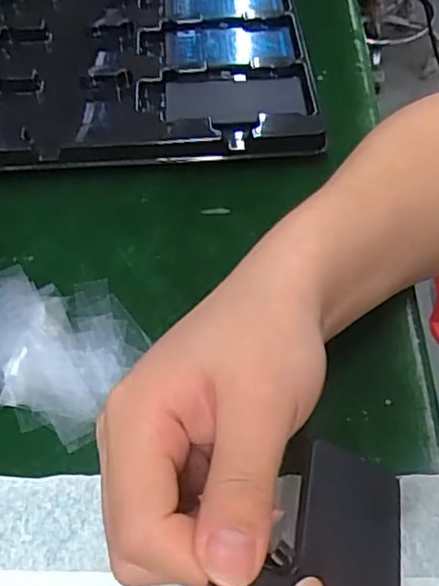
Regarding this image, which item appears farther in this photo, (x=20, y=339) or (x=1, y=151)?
(x=1, y=151)

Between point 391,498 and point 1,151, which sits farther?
point 1,151

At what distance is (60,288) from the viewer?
0.332 m

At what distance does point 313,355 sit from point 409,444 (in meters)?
0.111

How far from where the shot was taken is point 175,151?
37.2 centimetres

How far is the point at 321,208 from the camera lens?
245mm

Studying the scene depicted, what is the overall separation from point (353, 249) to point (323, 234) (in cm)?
1.4

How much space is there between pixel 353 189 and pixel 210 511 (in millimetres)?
157

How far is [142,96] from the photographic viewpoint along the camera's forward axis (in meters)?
0.406

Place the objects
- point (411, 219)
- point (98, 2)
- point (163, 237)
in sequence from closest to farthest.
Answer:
point (411, 219)
point (163, 237)
point (98, 2)

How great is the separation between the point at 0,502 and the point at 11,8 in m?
0.372

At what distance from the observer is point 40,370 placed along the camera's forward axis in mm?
299

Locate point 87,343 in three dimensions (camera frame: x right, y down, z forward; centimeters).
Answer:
(-6.5, 2.6, 30.9)

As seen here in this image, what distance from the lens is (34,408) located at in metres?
0.288

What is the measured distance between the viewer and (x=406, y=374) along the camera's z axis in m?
0.294

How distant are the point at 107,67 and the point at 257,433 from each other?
314mm

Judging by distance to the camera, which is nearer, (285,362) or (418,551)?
(285,362)

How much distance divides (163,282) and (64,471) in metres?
0.113

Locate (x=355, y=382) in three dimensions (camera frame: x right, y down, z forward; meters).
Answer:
(0.065, 0.043, 0.293)

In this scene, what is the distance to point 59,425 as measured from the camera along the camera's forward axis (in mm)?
283

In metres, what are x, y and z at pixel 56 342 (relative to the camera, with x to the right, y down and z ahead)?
(-0.080, 0.025, 0.309)

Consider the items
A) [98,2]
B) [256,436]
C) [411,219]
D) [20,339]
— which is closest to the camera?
[256,436]

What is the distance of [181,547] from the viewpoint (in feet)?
0.508
